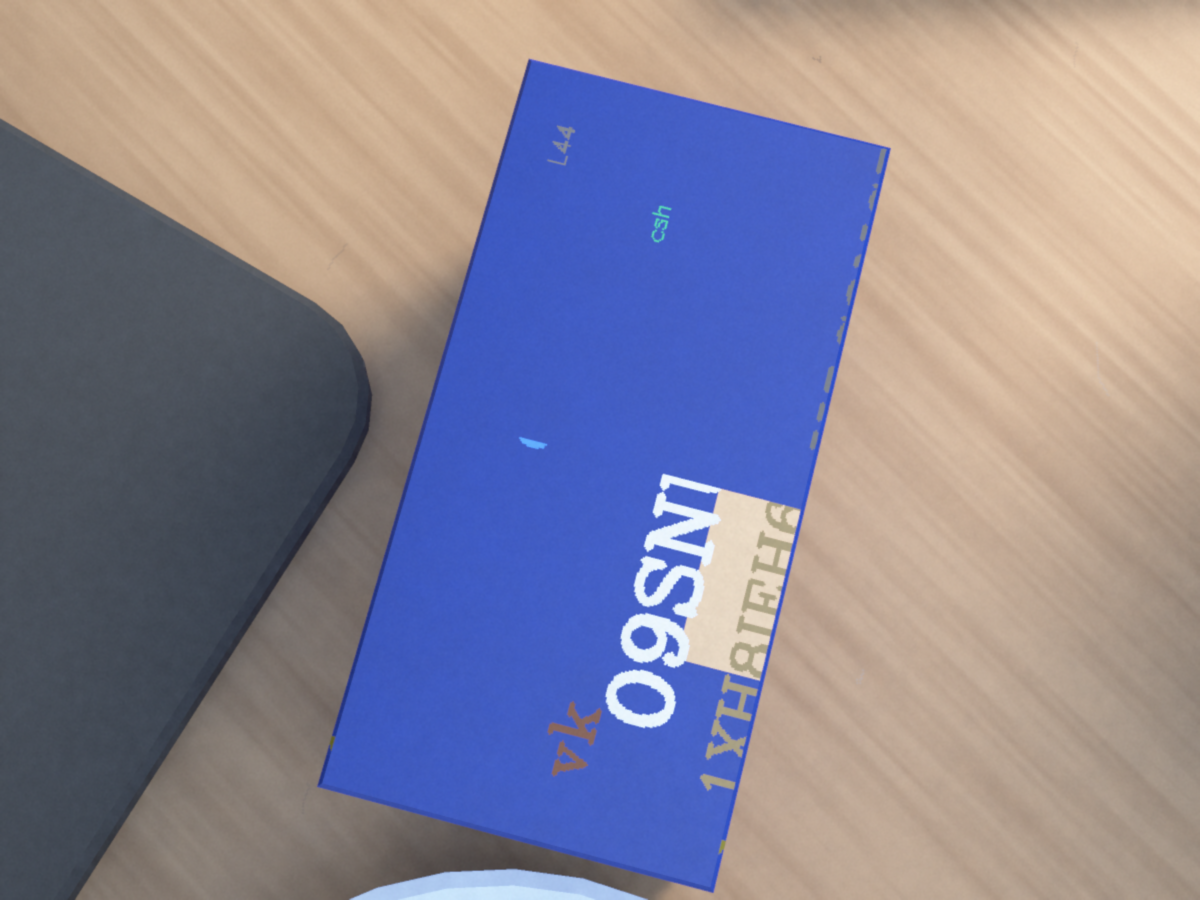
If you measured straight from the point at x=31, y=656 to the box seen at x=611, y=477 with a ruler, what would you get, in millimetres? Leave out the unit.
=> 143
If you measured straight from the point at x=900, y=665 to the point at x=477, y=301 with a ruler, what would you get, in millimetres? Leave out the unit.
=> 133
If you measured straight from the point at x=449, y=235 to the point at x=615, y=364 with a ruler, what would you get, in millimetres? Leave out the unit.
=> 104
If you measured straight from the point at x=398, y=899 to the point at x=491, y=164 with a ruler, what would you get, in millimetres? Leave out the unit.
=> 166
